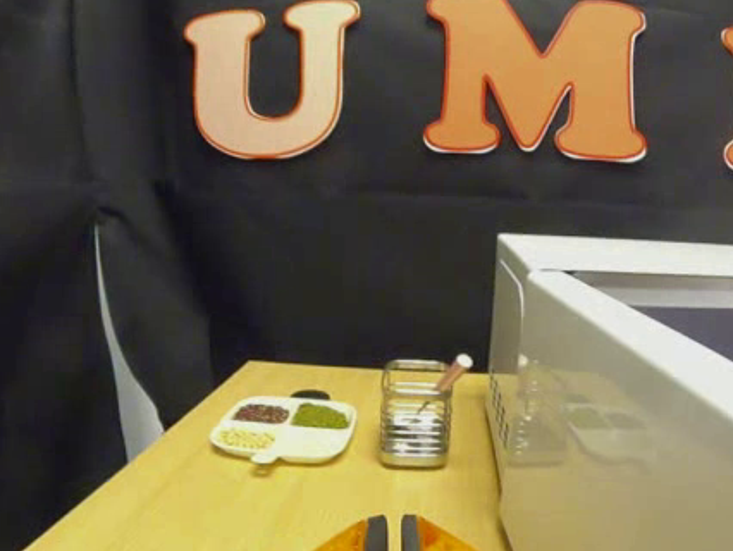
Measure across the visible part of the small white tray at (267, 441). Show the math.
Real size ≈ 16.2 cm
Opposite edges: (212, 431), (353, 431)
Size in the image = 353 - 212 = 141 px
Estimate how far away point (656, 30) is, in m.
0.75
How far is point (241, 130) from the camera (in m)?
0.90
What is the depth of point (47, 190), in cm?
83.1
